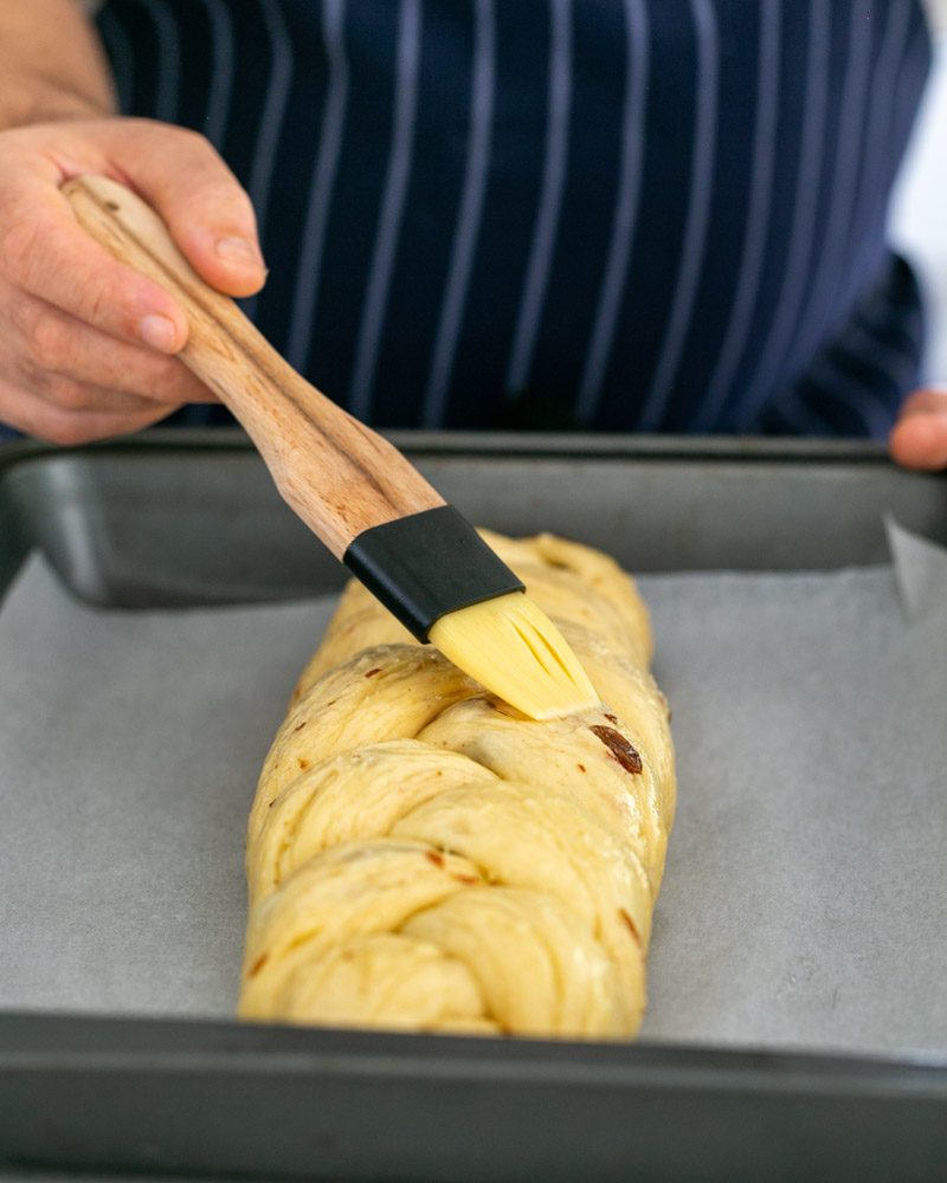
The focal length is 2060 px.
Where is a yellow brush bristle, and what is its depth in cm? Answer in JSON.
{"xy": [516, 655], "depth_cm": 50.5}
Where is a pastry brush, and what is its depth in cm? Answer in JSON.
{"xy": [352, 479], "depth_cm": 53.5}
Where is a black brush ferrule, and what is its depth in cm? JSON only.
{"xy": [427, 567], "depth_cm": 51.2}
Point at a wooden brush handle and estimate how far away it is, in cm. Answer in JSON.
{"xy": [262, 386], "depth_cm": 55.4}
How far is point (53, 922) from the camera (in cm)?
52.1
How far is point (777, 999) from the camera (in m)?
0.495
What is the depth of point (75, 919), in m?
0.522
